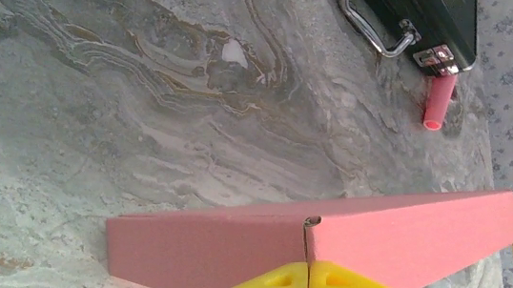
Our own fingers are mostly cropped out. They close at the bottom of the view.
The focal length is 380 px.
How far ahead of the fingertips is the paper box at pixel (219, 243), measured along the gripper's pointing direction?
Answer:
2.6 centimetres
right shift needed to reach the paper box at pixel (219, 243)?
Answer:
No
